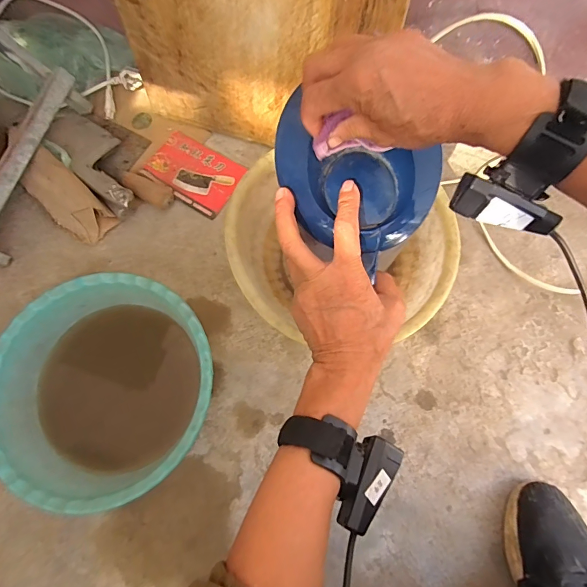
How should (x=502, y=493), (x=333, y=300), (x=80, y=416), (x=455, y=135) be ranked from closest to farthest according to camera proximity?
(x=455, y=135)
(x=333, y=300)
(x=502, y=493)
(x=80, y=416)

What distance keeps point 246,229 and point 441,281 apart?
0.259m

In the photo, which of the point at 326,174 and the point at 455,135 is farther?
the point at 326,174

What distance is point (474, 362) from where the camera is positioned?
53.2cm

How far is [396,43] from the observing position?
0.263m

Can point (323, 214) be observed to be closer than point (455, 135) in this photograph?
No

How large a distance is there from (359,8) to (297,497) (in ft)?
1.559

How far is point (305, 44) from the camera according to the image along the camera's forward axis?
0.468m

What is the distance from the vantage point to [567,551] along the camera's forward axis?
16.72 inches

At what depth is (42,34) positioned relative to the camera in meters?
0.677

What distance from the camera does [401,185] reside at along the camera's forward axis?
0.330 meters

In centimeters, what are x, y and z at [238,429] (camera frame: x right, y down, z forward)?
(-7.4, 18.4, 51.8)

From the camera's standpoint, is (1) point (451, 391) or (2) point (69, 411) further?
(2) point (69, 411)

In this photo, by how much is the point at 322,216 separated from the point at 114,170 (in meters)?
0.458

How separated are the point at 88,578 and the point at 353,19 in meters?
0.731

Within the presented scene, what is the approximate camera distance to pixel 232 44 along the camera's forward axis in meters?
0.500

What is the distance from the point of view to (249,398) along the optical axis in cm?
52.9

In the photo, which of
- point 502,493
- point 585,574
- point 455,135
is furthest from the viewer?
point 502,493

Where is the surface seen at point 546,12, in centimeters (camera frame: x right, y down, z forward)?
(28.9, -32.1, 43.8)

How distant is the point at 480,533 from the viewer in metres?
0.477

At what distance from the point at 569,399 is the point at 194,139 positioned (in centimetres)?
68.1

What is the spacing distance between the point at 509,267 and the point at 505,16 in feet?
1.037

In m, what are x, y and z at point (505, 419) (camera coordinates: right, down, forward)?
(0.283, 0.168, 0.513)
